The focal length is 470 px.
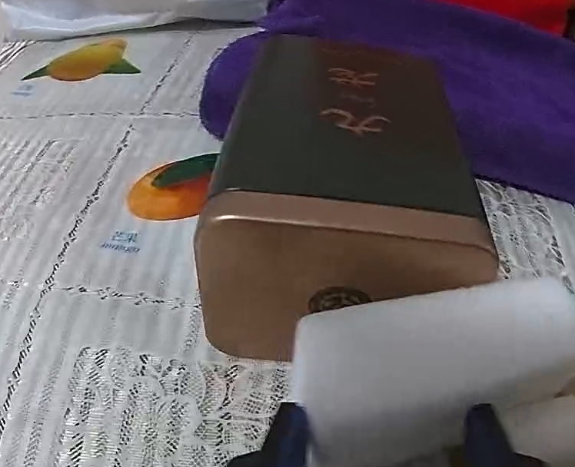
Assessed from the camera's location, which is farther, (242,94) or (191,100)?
(191,100)

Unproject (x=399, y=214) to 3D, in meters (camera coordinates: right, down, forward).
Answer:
(0.028, -0.005, 0.116)

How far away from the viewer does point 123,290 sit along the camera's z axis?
0.559 ft

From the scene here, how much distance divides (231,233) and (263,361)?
2.27 inches

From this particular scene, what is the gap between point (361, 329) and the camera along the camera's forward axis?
0.108m

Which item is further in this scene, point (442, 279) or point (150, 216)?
point (150, 216)

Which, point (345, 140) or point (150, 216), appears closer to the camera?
point (345, 140)

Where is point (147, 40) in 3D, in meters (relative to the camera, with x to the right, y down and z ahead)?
(-0.110, -0.146, 0.326)

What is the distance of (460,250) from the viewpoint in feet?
0.372

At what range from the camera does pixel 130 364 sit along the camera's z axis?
0.488 feet

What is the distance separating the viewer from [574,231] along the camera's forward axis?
0.696ft

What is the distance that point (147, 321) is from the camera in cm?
16.1

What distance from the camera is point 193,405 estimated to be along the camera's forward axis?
140mm

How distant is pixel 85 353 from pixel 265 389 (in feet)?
0.212

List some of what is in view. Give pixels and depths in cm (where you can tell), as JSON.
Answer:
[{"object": "bronze tin box", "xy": [347, 223], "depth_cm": 11.3}, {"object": "white foam block", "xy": [438, 354], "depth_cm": 10.1}, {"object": "purple towel", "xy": [470, 101]}]

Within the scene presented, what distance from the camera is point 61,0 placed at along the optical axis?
311 mm

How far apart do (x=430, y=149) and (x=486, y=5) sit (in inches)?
12.11

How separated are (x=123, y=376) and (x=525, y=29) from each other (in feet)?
1.325
